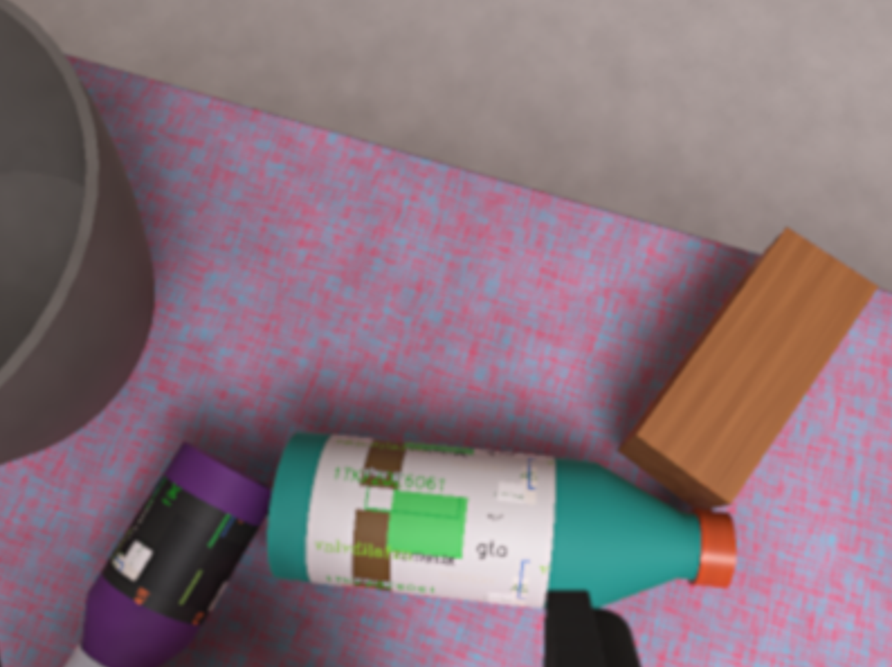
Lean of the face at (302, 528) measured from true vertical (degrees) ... 70
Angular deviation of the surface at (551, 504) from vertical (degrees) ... 73
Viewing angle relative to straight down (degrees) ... 16
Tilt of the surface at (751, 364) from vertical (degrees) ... 90
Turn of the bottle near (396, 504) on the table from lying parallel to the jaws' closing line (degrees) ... 6
